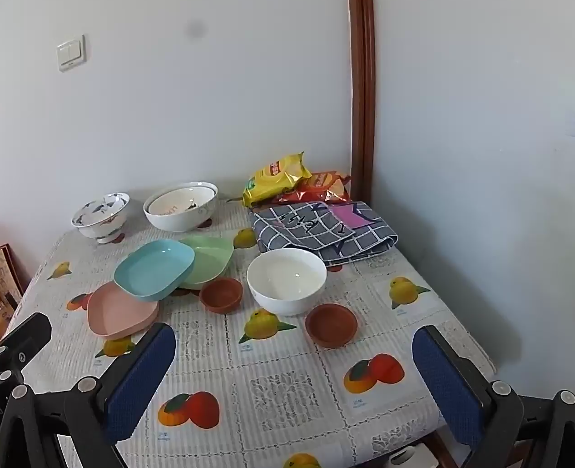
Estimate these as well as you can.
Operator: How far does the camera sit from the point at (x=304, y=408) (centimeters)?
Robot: ~29.2 cm
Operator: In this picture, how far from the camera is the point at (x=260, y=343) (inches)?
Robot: ~14.9 in
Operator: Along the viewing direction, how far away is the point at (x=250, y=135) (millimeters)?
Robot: ~751 mm
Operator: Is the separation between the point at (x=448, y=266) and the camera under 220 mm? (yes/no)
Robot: no
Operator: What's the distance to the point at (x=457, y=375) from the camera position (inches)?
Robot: ~2.7 in
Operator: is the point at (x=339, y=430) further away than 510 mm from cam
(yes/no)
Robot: no
